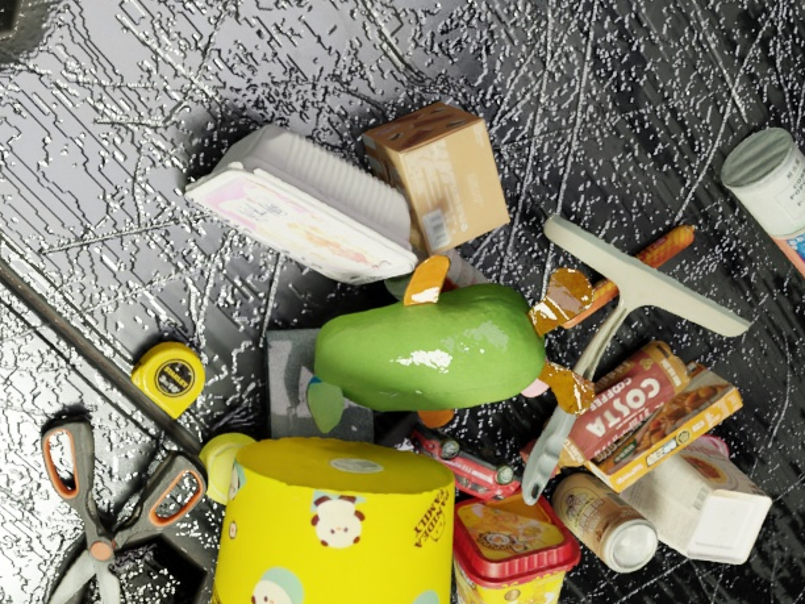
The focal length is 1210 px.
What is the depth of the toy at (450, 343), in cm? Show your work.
Opposite edges: (310, 408), (592, 388)
Real span: about 23.8 cm
Span in pixels = sqrt((592 - 310)^2 + (408 - 388)^2) = 283 px
Depth = focal length * real span / span in pixels = 1210 * 23.8 / 283 = 101.8 cm
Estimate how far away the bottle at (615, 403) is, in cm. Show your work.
Opposite edges: (558, 465), (684, 363)
Real span: about 15.8 cm
Span in pixels = sqrt((684 - 558)^2 + (465 - 363)^2) = 162 px
Depth = focal length * real span / span in pixels = 1210 * 15.8 / 162 = 118.0 cm
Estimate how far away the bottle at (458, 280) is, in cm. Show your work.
Opposite edges: (398, 277), (546, 391)
Real span: about 17.0 cm
Span in pixels = sqrt((546 - 398)^2 + (391 - 277)^2) = 187 px
Depth = focal length * real span / span in pixels = 1210 * 17.0 / 187 = 110.0 cm
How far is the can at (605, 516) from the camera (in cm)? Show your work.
Opposite edges: (559, 481), (648, 562)
Real span: about 12.0 cm
Span in pixels = sqrt((648 - 559)^2 + (562 - 481)^2) = 120 px
Depth = focal length * real span / span in pixels = 1210 * 12.0 / 120 = 121.0 cm
